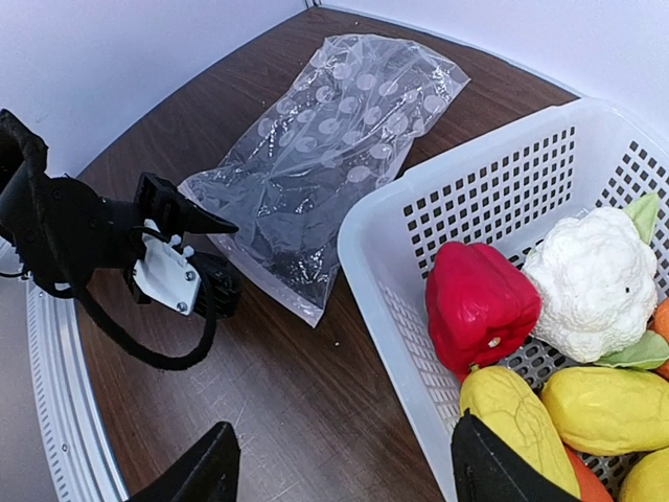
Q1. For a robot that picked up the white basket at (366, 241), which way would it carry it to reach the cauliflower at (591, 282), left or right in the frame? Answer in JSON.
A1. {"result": "right"}

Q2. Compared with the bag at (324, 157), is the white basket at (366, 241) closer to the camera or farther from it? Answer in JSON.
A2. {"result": "closer"}

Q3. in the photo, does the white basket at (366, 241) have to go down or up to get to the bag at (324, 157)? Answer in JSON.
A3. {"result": "up"}

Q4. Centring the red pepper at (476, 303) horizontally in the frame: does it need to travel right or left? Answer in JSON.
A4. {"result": "left"}

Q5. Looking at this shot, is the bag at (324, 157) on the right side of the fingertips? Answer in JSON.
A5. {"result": false}

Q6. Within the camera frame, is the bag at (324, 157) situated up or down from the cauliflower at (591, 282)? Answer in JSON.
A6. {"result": "up"}

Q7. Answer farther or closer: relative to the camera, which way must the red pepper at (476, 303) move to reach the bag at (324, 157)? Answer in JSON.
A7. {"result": "farther"}

